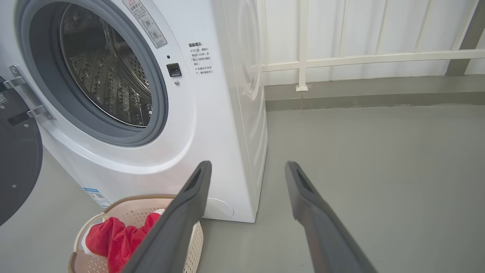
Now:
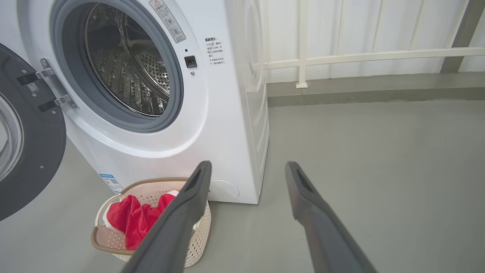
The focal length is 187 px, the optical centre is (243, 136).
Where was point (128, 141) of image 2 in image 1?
[111, 155]
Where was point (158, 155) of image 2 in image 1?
[144, 170]
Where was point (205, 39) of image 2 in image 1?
[189, 44]
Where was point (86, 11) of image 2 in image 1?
[57, 13]
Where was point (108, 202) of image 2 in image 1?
[89, 223]
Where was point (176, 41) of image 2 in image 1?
[156, 46]
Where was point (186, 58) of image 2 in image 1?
[169, 66]
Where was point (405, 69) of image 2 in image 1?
[409, 71]
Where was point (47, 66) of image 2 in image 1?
[18, 74]
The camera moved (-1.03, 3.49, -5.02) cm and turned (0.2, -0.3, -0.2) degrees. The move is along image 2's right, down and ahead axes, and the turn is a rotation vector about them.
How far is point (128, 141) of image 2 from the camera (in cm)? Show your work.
Same point in image 1: (111, 155)
Lens distortion: small
Without the rotation = (111, 155) rotated by (-0.2, 0.3, 0.2) degrees = (112, 155)
Parallax in x = 112 − 128 = -16 px
Pixels from centre = 112 − 243 = -131 px
Depth = (focal length × move right − pixels from centre × move ahead) / parallax = (187 × (-1.03) − (-131) × (-5.02)) / (-16) = (-192.61 − 657.62) / (-16) = -850.23 / (-16) = 53.1 cm
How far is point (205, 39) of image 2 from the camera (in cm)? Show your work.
Same point in image 1: (189, 44)
Lens distortion: small
Without the rotation = (189, 44) rotated by (-0.2, 0.3, 0.2) degrees = (190, 45)
Parallax in x = 190 − 205 = -15 px
Pixels from centre = 190 − 243 = -53 px
Depth = (focal length × move right − pixels from centre × move ahead) / parallax = (187 × (-1.03) − (-53) × (-5.02)) / (-15) = (-192.61 − 266.06) / (-15) = -458.67 / (-15) = 30.6 cm
